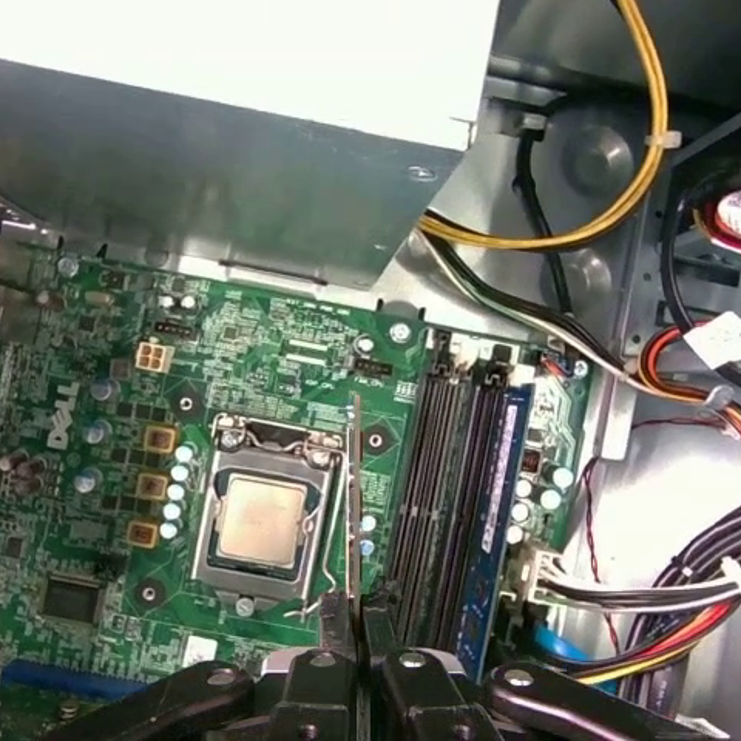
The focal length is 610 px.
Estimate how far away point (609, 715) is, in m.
0.084
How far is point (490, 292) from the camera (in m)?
0.235
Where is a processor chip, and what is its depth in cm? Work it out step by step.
Position in the image: (260, 521)
Endpoints: (253, 562), (266, 479)
Apparent span = sqrt((266 - 253)^2 + (562 - 479)^2) = 84 px
Physical span ≈ 3.2 cm
Distance = focal length * physical span / apparent span = 610 * 3.2 / 84 = 23.2 cm
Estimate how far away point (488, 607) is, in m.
0.209
